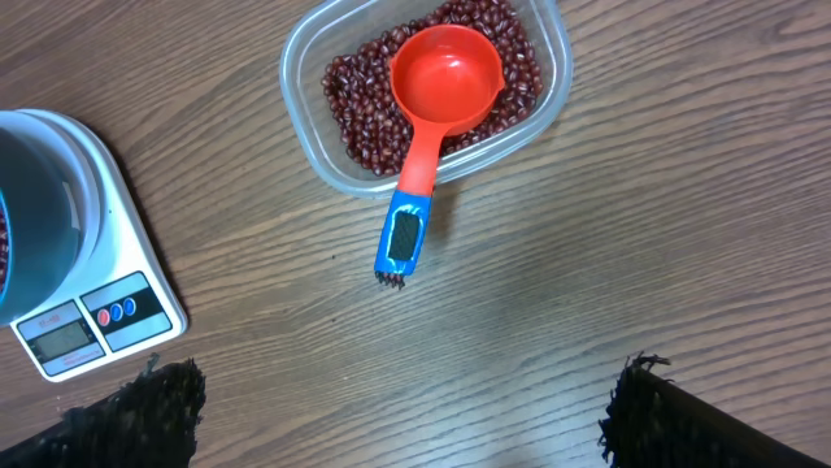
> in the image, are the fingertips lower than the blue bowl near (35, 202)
Yes
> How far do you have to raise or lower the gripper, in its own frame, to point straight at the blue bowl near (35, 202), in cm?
Down by 2.5 centimetres
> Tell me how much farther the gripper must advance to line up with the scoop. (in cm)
21.5 centimetres
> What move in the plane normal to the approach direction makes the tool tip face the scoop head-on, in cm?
Right by 2.0 centimetres / up by 5.6 centimetres
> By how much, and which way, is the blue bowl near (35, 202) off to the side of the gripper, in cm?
Left by 24.8 centimetres
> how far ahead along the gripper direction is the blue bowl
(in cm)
18.4 centimetres
